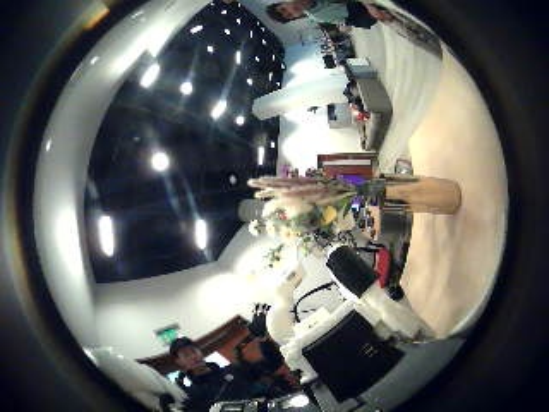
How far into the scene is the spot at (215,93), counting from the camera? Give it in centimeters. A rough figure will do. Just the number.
248
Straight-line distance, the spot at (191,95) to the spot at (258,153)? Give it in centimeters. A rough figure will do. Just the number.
259
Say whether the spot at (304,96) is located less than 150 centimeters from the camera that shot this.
No
